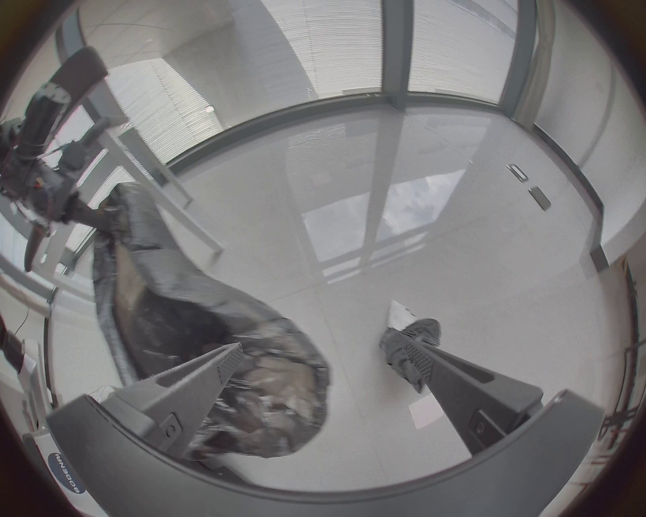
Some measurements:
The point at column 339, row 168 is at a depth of 572 mm.
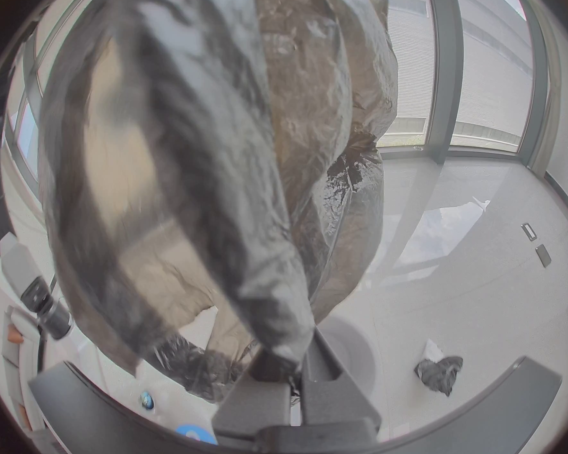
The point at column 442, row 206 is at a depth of 605 mm.
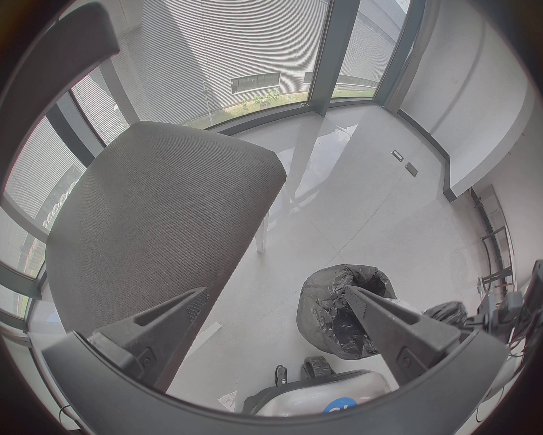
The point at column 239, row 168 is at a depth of 150 mm.
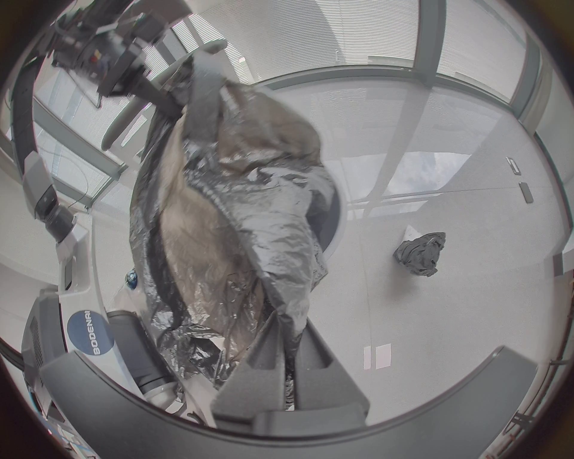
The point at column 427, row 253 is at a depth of 227 mm.
